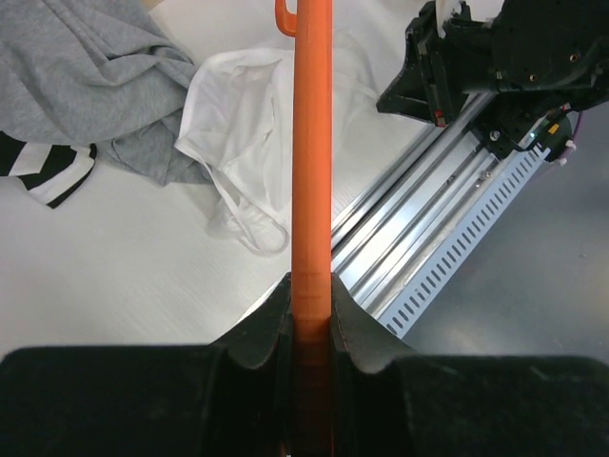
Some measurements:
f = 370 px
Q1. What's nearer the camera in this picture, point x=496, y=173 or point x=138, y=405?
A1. Point x=138, y=405.

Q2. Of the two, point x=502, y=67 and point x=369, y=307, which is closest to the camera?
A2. Point x=502, y=67.

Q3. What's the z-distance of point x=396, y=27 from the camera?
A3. 0.473 meters.

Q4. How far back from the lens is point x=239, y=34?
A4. 0.415 meters.

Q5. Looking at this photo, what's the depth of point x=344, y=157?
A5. 0.442 meters.

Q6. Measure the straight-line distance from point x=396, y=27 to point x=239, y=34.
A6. 0.203 meters.

